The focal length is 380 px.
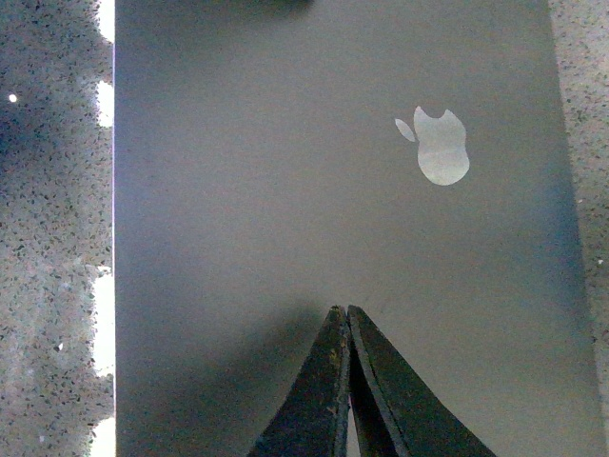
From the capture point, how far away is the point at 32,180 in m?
0.21

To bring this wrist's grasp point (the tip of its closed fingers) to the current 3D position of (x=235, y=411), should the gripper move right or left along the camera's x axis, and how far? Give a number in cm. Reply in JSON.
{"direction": "left", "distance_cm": 2.5}

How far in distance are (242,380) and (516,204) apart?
0.552ft

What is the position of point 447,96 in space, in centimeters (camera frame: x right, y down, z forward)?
(7.1, -6.8, 18.6)

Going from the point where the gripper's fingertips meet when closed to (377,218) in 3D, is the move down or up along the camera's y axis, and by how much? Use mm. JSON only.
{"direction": "up", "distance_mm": 28}

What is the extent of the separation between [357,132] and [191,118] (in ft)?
0.20

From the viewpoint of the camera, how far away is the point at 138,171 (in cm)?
9.7

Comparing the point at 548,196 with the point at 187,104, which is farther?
the point at 548,196

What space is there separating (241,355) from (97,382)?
0.475ft

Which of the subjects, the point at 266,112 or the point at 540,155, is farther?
the point at 540,155

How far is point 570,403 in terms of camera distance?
7.35 inches

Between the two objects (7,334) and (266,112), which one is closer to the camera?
(266,112)

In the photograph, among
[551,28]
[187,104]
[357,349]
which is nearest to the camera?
[357,349]

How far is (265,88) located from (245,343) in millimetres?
76

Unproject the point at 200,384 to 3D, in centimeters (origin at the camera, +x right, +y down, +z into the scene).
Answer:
(-2.6, 3.8, 9.4)

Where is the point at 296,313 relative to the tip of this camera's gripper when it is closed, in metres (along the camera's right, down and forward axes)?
(-0.010, 0.000, 0.007)

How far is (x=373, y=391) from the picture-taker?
7.3 centimetres

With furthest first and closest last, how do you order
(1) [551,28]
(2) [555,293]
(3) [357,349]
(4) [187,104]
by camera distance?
(1) [551,28] → (2) [555,293] → (4) [187,104] → (3) [357,349]

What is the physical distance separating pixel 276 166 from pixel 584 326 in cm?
18.6

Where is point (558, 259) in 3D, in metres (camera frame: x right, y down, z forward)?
(0.133, 0.014, 0.197)

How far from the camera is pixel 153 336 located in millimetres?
92

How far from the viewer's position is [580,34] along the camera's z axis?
0.716 feet

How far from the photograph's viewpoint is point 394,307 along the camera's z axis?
12.9cm

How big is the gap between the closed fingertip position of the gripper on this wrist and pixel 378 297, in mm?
28

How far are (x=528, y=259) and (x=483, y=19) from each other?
13.3 cm

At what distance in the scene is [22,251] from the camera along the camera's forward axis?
0.21 metres

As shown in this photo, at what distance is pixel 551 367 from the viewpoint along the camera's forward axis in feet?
0.61
